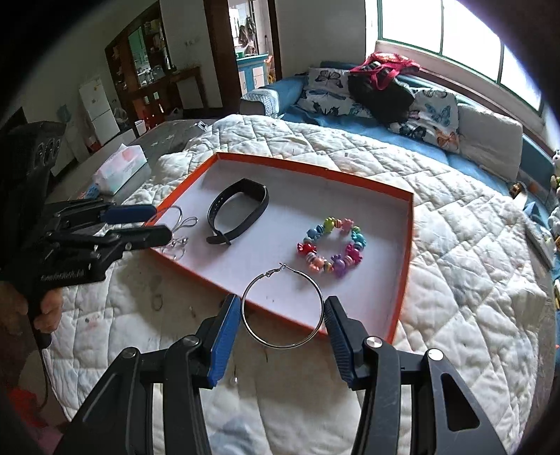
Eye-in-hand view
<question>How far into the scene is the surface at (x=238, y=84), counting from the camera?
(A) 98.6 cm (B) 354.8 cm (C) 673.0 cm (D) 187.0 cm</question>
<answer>D</answer>
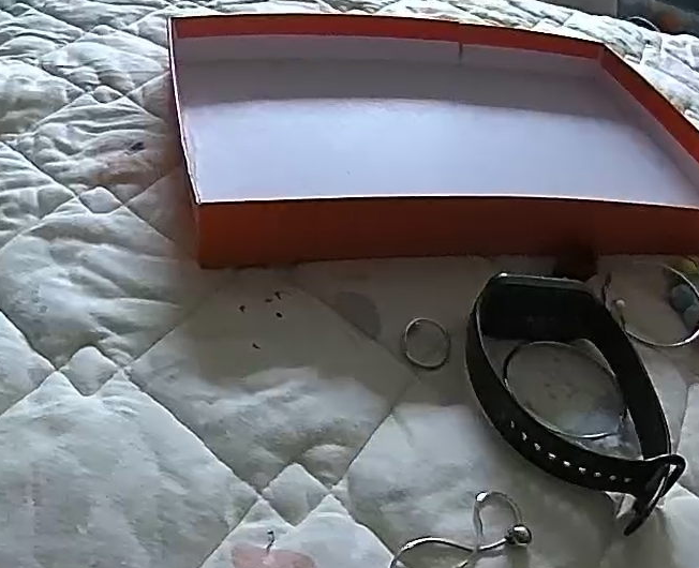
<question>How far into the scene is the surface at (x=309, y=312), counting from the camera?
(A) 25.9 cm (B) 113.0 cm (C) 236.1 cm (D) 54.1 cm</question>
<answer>A</answer>
